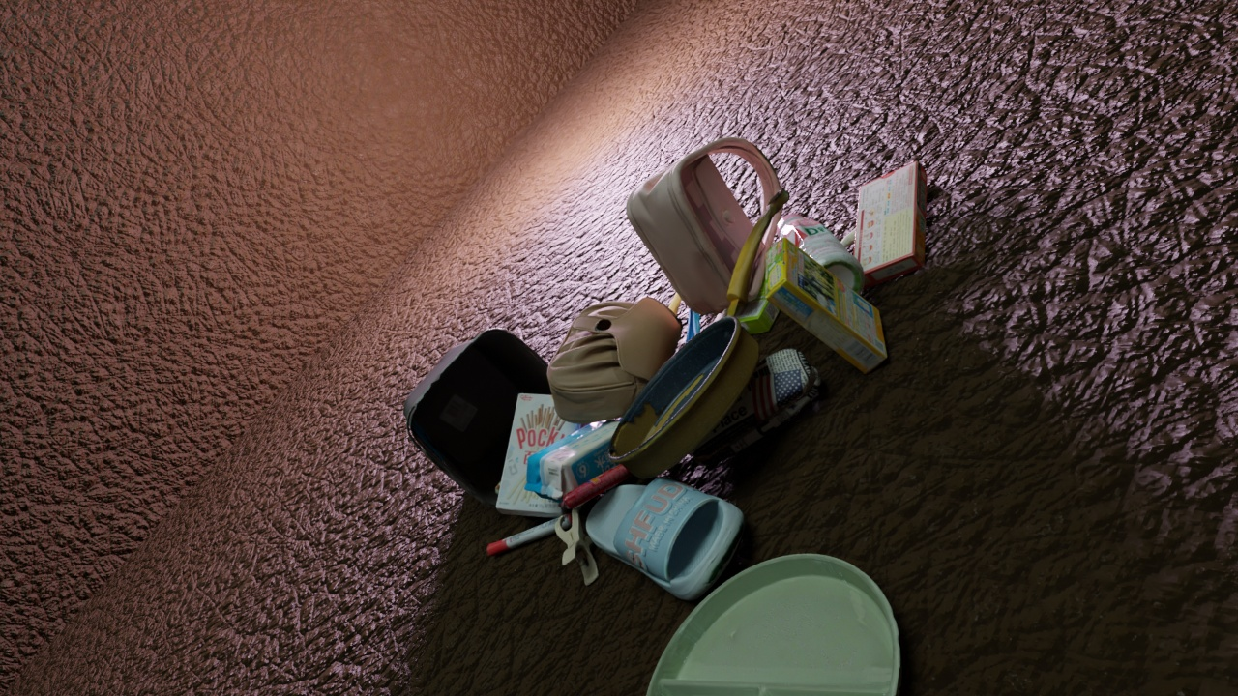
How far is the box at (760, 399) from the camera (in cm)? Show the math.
Endpoints: (695, 460), (809, 362)
Physical size: about 15.7 cm
Size in the image = sqrt((809 - 695)^2 + (460 - 362)^2) = 150 px
Focal length: about 890 px
Depth = focal length * physical size / size in the image = 890 * 15.7 / 150 = 93.2 cm
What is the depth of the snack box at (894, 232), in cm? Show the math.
Endpoints: (891, 171), (888, 280)
Physical size: about 12.5 cm
Size in the image = sqrt((891 - 888)^2 + (280 - 171)^2) = 109 px
Depth = focal length * physical size / size in the image = 890 * 12.5 / 109 = 102.1 cm
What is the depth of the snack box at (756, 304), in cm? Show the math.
Endpoints: (766, 246), (743, 328)
Physical size: about 10.9 cm
Size in the image = sqrt((766 - 743)^2 + (328 - 246)^2) = 85 px
Depth = focal length * physical size / size in the image = 890 * 10.9 / 85 = 114.1 cm
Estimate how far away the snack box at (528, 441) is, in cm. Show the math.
Endpoints: (550, 396), (524, 516)
Physical size: about 15.4 cm
Size in the image = sqrt((550 - 524)^2 + (516 - 396)^2) = 123 px
Depth = focal length * physical size / size in the image = 890 * 15.4 / 123 = 111.4 cm
